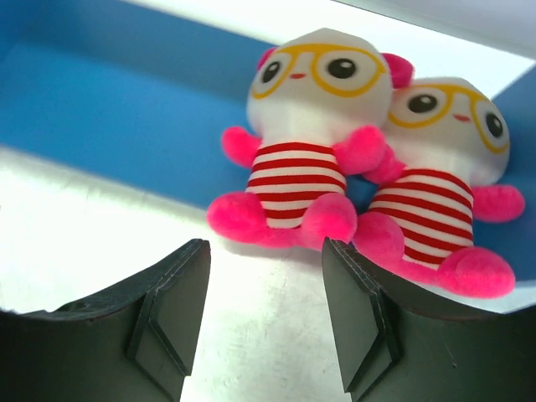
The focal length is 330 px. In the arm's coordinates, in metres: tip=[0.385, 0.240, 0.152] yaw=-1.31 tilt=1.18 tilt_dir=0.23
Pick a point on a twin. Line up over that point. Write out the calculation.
Twin: at (339, 109)
Spot straight below the gripper: (250, 273)
Gap right in the image ≈ 0.062 m
Gap up in the image ≈ 0.113 m
Image right, in the arm's axes = (cos(yaw), sin(yaw)) = (cos(-1.31), sin(-1.31)) = (0.258, -0.966)
Image up, in the arm's axes = (-sin(yaw), cos(yaw)) = (0.966, 0.258)
Move = gap right × image right + gap up × image up = 0.062 × (0.258, -0.966) + 0.113 × (0.966, 0.258) = (0.125, -0.031) m
Goal = tip + move = (0.385, 0.240) + (0.125, -0.031) = (0.510, 0.209) m
Length of the move = √(0.125² + (-0.031)²) = 0.129 m
Lined up to begin with (within 0.02 m)? 0.129 ≥ 0.02, so no
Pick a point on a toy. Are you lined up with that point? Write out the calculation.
Toy: at (447, 136)
Spot straight below the gripper: (250, 273)
Gap right in the image ≈ 0.148 m
Gap up in the image ≈ 0.097 m
Image right, in the arm's axes = (cos(yaw), sin(yaw)) = (cos(-1.31), sin(-1.31)) = (0.258, -0.966)
Image up, in the arm's axes = (-sin(yaw), cos(yaw)) = (0.966, 0.258)
Move = gap right × image right + gap up × image up = 0.148 × (0.258, -0.966) + 0.097 × (0.966, 0.258) = (0.132, -0.118) m
Goal = tip + move = (0.385, 0.240) + (0.132, -0.118) = (0.517, 0.122) m
Length of the move = √(0.132² + (-0.118)²) = 0.177 m
Lined up (within 0.02 m)? 0.177 ≥ 0.02, so no
